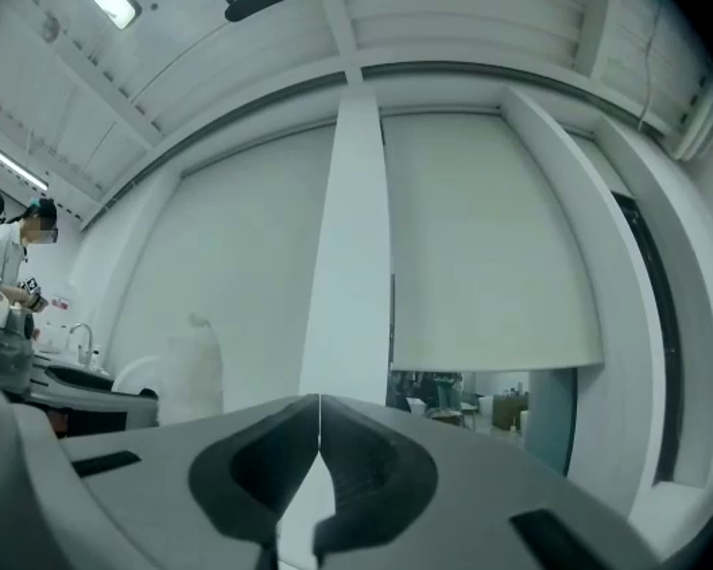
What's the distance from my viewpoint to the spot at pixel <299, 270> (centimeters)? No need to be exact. Approx. 74 cm
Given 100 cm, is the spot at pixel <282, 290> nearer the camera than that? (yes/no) Yes
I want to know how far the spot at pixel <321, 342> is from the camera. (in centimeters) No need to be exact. Approx. 47 cm
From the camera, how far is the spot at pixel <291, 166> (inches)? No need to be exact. Approx. 40 in
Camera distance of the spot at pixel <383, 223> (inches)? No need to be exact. Approx. 23 in
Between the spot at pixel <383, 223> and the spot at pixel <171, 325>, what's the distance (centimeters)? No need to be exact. Approx. 107 cm
